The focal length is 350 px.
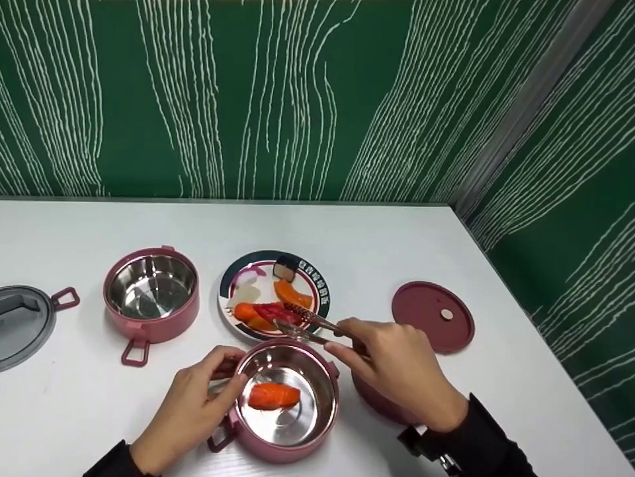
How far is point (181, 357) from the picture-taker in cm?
52.0

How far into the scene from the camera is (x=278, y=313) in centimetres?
48.4

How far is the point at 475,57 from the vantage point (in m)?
0.699

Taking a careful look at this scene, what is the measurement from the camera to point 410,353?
414 millimetres

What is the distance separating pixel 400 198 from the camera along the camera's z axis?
0.946 metres

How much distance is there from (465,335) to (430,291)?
0.317 feet

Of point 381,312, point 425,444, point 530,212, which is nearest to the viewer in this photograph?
point 425,444

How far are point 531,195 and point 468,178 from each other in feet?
0.541

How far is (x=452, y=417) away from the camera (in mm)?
389

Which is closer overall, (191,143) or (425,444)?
(425,444)

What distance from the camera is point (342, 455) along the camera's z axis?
0.474 meters

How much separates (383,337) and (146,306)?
39.0 cm

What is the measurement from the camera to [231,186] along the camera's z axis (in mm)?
801

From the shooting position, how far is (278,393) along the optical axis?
0.479 m

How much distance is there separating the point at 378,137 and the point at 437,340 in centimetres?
42.7

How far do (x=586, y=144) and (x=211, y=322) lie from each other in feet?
2.435

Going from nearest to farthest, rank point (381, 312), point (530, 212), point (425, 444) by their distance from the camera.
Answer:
point (425, 444)
point (381, 312)
point (530, 212)

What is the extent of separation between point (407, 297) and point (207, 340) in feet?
1.248

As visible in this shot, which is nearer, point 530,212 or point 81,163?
point 81,163

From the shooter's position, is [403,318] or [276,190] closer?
[403,318]

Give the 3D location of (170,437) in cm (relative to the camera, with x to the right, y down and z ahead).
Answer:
(-15.6, 21.2, 35.1)

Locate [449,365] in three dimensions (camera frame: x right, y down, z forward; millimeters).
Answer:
(213, 208, 609)

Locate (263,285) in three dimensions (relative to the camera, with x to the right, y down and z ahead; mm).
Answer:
(-100, 85, 631)
